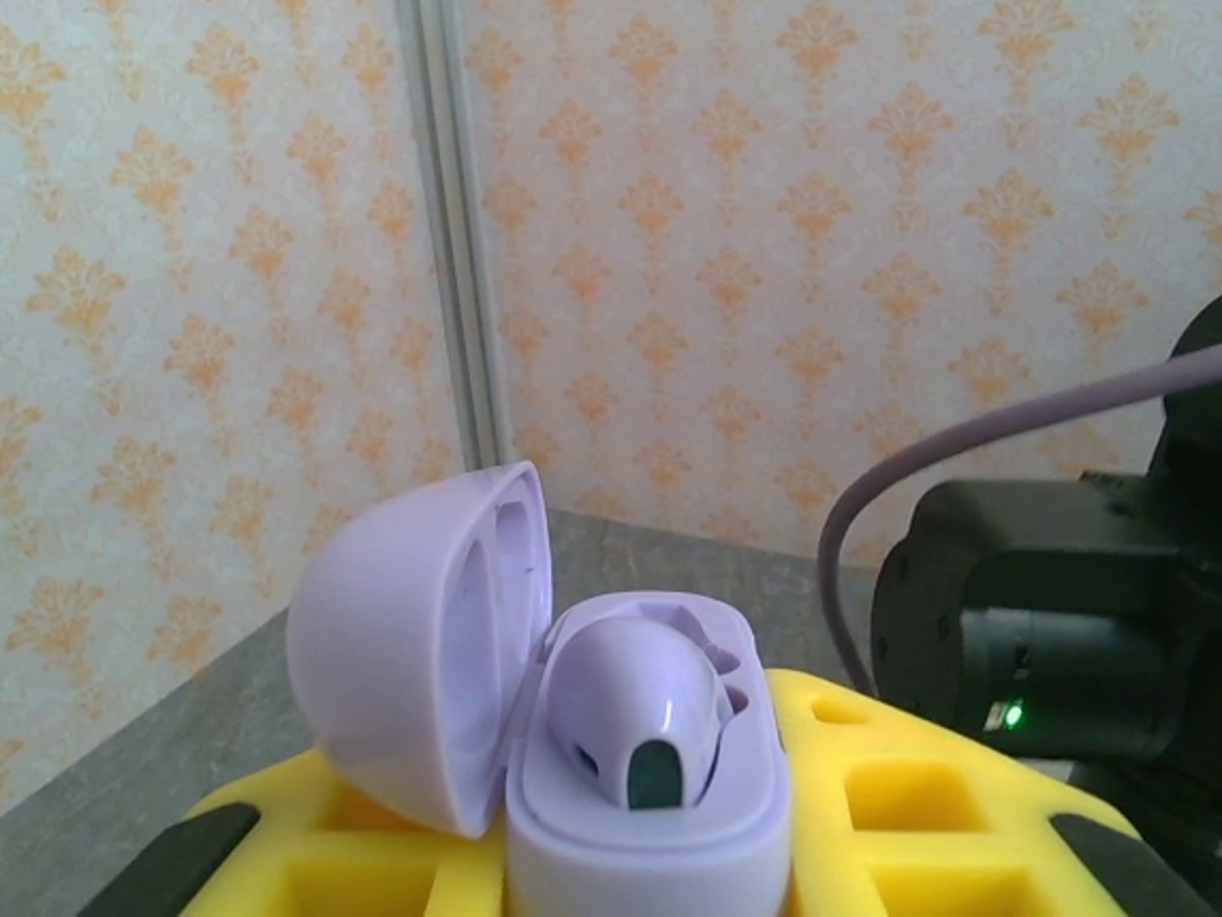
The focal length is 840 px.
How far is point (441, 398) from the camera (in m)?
0.836
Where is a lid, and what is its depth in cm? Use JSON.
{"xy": [419, 612], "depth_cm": 5.5}
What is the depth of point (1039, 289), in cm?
61.8
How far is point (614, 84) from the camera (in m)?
0.695
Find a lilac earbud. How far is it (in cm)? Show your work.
Position in the image: (641, 708)
Opposite edges: (640, 618), (640, 806)
Span in the image = 806 - 618 = 188 px
Physical span ~ 1.3 cm
Distance = focal length * physical span / span in the image = 840 * 1.3 / 188 = 5.8 cm
